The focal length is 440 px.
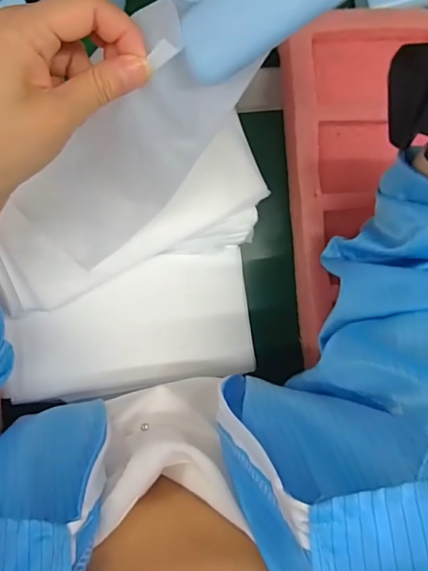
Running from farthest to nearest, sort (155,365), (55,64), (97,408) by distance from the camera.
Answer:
(155,365) > (97,408) > (55,64)

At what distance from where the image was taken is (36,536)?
19.9 cm

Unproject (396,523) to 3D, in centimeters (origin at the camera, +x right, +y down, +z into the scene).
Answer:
(6.8, 9.1, 20.0)

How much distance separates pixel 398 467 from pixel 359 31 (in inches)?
15.10

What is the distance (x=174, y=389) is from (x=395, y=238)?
194 mm

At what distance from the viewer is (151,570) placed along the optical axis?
8.66 inches

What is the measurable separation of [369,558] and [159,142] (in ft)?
0.741

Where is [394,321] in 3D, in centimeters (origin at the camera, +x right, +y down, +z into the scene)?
(11.1, 2.0, 31.0)

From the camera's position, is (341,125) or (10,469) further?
(341,125)

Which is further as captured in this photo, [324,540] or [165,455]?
[165,455]

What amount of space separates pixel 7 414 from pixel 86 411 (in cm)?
9.3

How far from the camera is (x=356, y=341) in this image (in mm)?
310

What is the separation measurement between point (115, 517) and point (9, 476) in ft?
0.214

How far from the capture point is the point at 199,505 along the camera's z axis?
260 mm

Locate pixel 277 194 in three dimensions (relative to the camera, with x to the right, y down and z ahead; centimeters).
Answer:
(5.8, -9.1, 43.8)

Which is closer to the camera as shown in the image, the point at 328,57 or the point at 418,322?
the point at 418,322

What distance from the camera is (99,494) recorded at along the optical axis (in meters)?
0.250

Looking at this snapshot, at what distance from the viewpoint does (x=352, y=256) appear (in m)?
0.382

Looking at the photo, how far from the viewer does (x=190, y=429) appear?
0.307m

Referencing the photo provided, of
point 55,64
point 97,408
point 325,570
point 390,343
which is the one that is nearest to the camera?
point 325,570

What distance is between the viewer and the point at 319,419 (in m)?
0.273

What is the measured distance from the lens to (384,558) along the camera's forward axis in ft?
0.638
